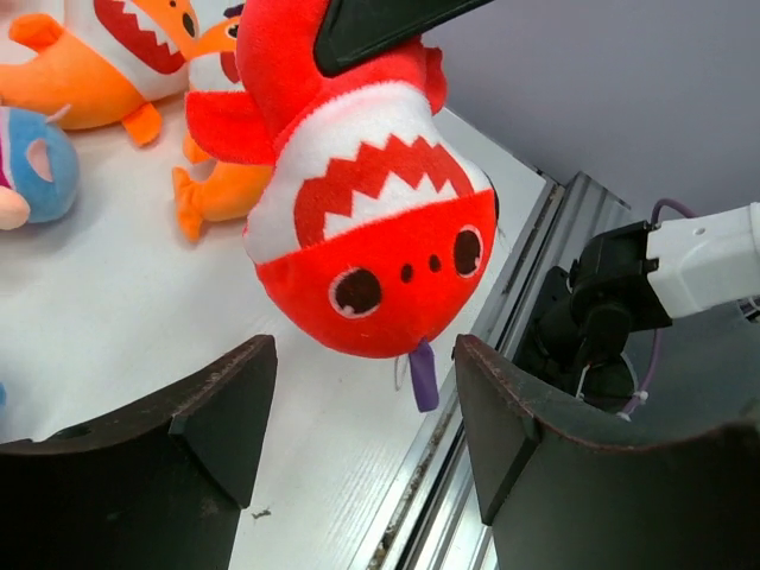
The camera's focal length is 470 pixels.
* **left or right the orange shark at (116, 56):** left
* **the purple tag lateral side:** right
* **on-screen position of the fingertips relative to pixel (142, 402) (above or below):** above
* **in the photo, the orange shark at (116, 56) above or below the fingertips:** above
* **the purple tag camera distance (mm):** 205
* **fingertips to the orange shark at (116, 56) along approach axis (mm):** 318
